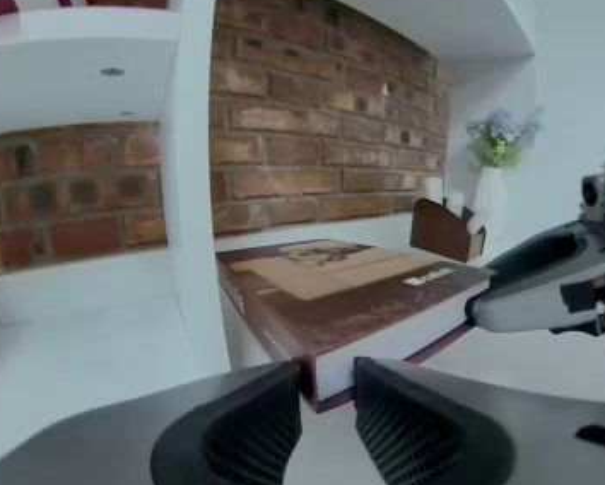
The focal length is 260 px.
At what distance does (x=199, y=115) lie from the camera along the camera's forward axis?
0.110 m

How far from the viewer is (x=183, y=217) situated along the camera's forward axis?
0.118m

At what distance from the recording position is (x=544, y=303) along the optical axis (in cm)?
10.1

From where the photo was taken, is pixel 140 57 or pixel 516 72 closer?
pixel 140 57

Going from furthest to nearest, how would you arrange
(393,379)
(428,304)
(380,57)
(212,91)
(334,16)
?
(380,57)
(334,16)
(212,91)
(428,304)
(393,379)

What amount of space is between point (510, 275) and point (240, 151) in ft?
1.362

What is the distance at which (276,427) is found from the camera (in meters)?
0.091

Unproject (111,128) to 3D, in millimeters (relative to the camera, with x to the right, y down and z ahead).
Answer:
(-277, -162, 312)

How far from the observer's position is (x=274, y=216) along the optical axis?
485 mm

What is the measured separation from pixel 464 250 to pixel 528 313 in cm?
43.6

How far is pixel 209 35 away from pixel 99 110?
0.554ft

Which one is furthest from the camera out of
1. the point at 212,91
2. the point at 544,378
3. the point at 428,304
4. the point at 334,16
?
the point at 334,16

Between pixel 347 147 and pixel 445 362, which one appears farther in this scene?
pixel 347 147

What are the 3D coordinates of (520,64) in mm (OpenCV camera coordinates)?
(514, -434, 417)

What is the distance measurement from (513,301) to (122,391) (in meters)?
0.298

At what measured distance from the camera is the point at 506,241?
1.746 feet

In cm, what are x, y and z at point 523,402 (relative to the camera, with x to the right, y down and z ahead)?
(6.6, 5.0, 5.5)

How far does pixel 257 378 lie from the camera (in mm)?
95

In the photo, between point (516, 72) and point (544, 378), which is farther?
point (516, 72)

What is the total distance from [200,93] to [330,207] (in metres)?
0.457

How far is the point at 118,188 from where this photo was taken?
340 mm

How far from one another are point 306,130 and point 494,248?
52.8 cm

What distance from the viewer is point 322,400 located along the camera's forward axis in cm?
10.6
